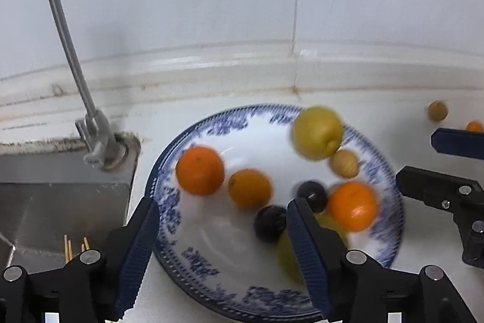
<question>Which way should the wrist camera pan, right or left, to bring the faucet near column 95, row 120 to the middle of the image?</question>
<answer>left</answer>
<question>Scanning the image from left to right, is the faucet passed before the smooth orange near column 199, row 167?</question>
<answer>yes</answer>
